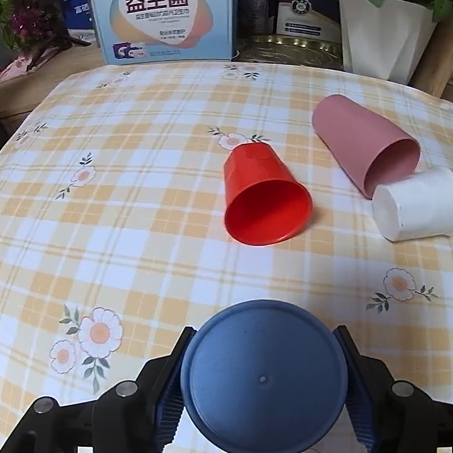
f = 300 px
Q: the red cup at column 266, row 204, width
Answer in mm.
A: 61 millimetres
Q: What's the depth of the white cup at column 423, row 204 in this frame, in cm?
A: 21.2 centimetres
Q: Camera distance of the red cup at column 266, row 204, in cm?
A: 25.0 centimetres
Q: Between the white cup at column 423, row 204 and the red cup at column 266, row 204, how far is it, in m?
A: 0.131 metres
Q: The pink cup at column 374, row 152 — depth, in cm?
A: 22.2 centimetres
